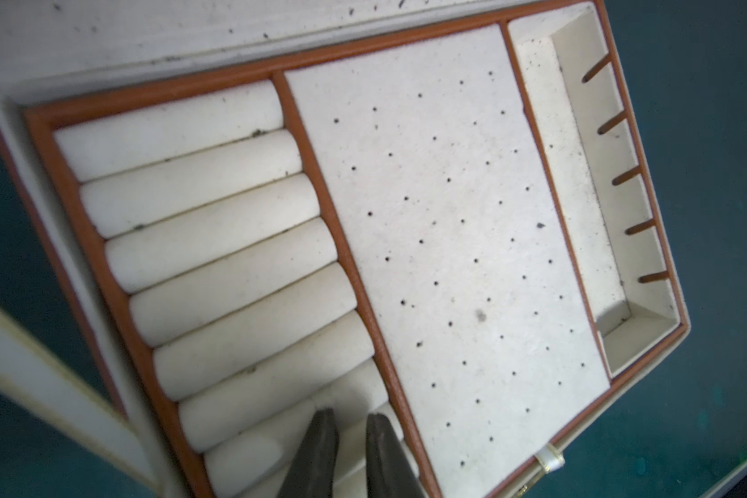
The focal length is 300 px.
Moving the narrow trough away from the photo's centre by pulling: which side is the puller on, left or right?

right

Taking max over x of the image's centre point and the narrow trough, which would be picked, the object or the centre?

the object

